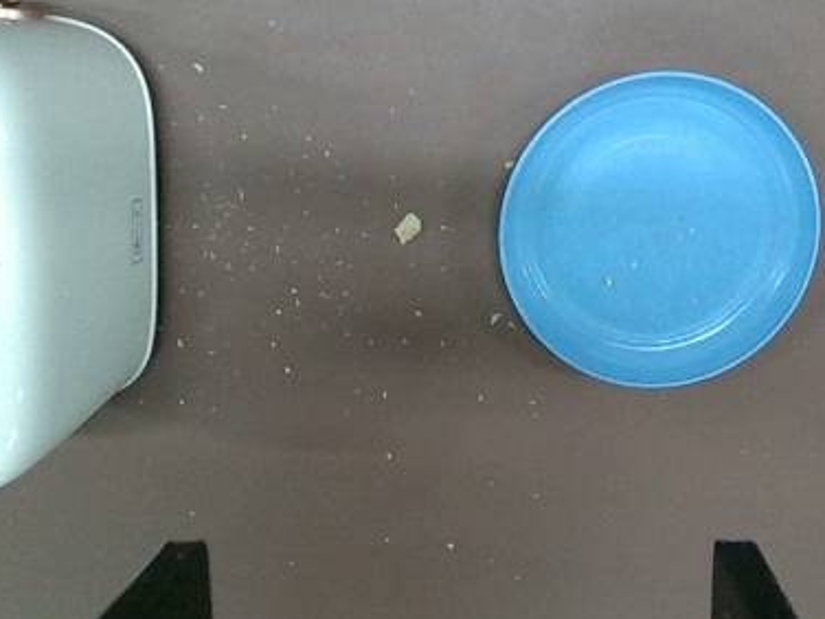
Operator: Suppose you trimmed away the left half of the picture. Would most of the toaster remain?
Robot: No
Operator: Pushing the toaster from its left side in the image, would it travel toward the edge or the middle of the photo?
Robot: The middle
